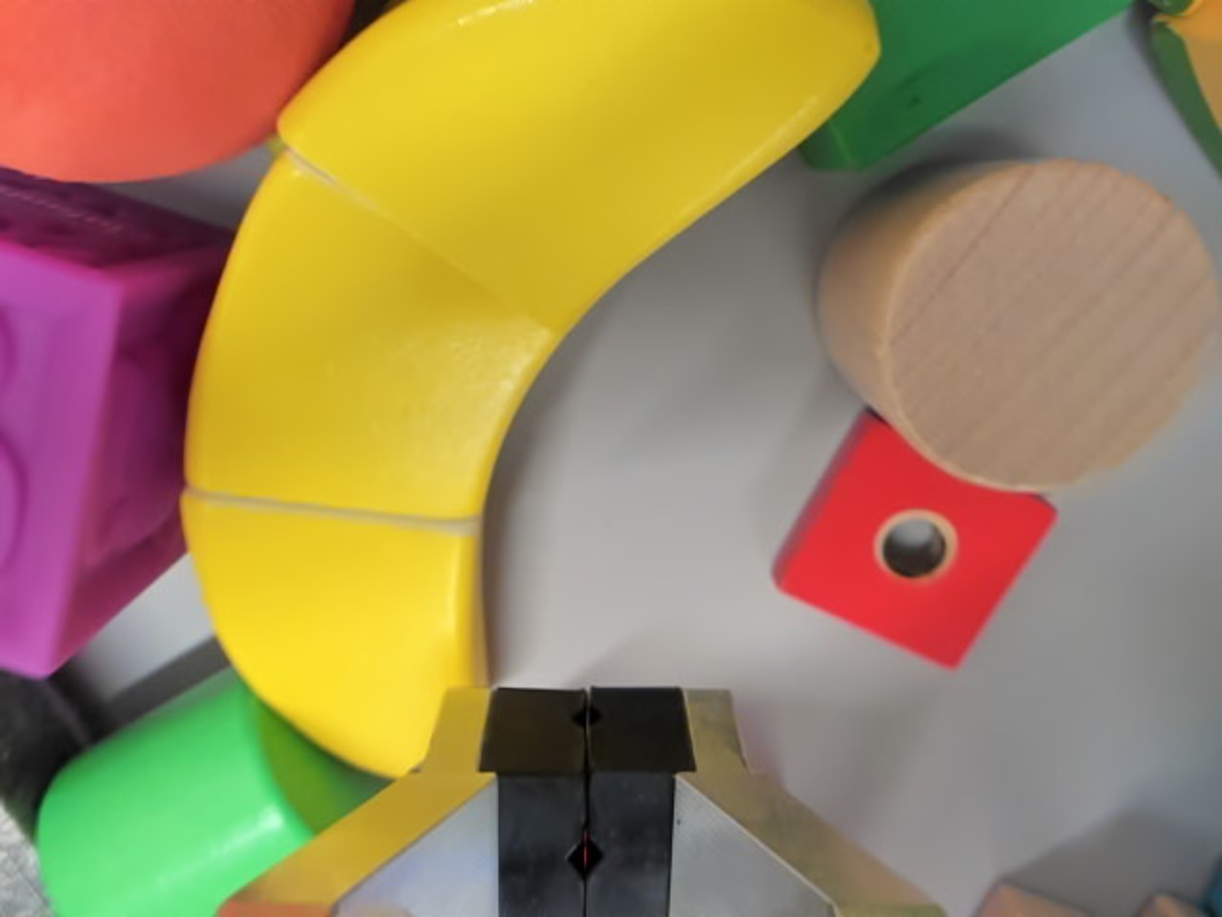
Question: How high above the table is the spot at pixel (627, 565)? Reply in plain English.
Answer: It's 0.0 cm up.

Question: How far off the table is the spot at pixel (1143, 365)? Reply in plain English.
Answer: It's 4.3 cm up.

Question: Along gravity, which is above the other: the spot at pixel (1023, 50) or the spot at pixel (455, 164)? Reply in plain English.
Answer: The spot at pixel (455, 164) is higher.

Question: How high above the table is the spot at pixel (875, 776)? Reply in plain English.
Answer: Its height is 0.0 cm.

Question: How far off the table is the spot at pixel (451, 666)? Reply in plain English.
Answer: Its height is 2.8 cm.

